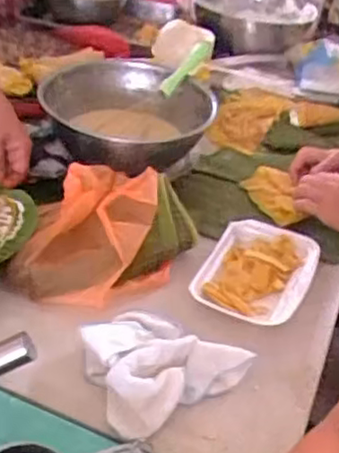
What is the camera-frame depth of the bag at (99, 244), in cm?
76.7
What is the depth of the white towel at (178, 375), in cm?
64.5
